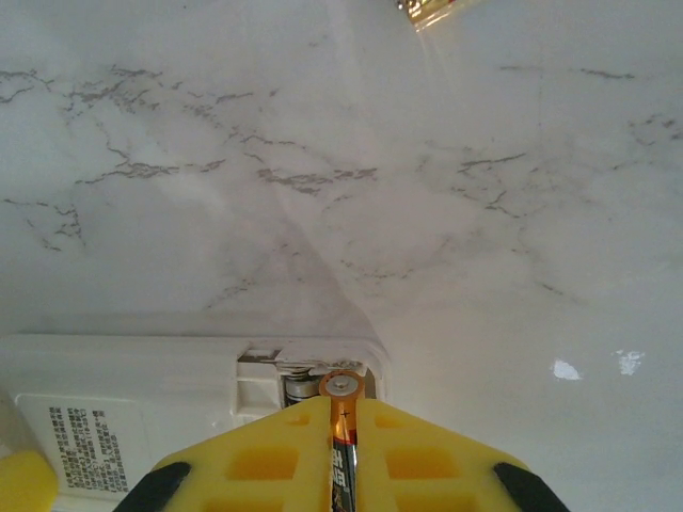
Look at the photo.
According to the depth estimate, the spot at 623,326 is 92 mm from the camera.
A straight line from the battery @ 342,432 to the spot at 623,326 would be 66 mm long.
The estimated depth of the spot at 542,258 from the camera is 93 mm.
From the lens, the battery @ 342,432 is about 89 mm away.
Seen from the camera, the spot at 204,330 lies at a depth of 119 mm.
